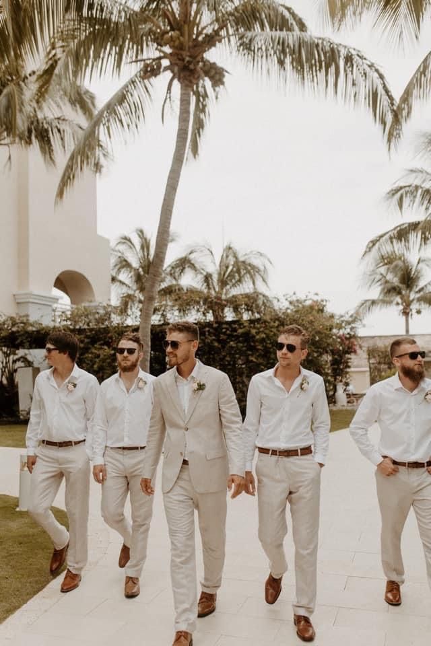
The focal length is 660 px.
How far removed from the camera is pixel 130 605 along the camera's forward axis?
4.87 meters

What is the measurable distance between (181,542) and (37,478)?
5.31 ft

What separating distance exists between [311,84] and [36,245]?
605 inches

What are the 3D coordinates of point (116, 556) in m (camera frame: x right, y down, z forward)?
(-0.94, 2.22, 6.25)

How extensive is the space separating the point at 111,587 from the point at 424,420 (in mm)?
2808

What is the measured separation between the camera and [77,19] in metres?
10.7

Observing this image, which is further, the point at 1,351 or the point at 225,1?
the point at 1,351

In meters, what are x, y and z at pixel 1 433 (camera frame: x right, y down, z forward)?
(-5.63, 2.92, 17.33)

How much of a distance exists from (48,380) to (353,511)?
14.7 feet

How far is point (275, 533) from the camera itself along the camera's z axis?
462 cm

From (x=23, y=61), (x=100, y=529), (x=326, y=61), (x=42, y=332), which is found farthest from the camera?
(x=42, y=332)

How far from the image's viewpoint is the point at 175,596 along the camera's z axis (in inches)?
164

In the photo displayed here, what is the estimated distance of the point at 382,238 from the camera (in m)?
27.0

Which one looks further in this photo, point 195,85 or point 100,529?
point 195,85

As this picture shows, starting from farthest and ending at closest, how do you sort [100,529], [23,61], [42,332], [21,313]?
[21,313]
[42,332]
[23,61]
[100,529]

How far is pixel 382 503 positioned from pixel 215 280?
3002 centimetres

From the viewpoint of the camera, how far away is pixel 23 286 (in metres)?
24.6

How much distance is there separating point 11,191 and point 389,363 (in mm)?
21748

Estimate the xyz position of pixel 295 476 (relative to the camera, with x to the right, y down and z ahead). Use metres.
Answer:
(0.55, 1.06, 4.54)

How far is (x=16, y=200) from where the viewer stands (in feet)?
81.5

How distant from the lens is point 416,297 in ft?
151

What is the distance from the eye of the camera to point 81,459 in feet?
17.4

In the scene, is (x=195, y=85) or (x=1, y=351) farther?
(x=1, y=351)
